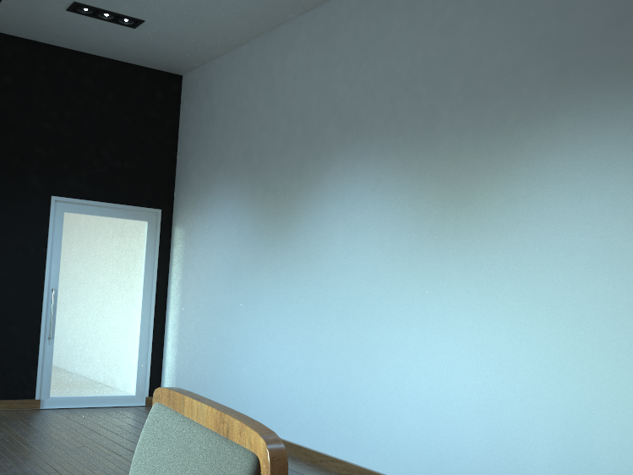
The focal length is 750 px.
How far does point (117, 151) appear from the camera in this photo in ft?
26.4

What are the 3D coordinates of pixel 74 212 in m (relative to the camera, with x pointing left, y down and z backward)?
(2.51, -0.26, -7.76)

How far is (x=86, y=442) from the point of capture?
600cm

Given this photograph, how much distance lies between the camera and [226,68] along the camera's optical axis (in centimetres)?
763

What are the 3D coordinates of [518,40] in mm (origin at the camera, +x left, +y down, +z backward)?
(-1196, -1163, -4485)

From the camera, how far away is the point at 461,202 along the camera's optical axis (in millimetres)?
4740

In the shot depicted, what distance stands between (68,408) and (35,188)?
2269 millimetres

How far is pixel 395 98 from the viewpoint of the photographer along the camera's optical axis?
538 centimetres

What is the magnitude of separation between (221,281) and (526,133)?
376cm

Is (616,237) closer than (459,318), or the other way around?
(616,237)

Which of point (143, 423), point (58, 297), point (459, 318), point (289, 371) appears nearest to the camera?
point (459, 318)

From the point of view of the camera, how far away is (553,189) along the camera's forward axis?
4170mm

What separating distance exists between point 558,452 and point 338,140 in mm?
2931

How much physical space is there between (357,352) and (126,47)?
13.8ft

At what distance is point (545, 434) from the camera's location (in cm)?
404

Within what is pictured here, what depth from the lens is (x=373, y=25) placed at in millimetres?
5668

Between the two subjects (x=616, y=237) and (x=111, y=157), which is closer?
(x=616, y=237)

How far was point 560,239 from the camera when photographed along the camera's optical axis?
4.09 meters

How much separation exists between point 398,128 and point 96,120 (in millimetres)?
3947

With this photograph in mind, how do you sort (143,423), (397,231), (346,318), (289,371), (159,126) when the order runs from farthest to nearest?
1. (159,126)
2. (143,423)
3. (289,371)
4. (346,318)
5. (397,231)

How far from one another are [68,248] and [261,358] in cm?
259

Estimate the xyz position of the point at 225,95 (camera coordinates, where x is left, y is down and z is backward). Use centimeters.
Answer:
(92, -143, -760)
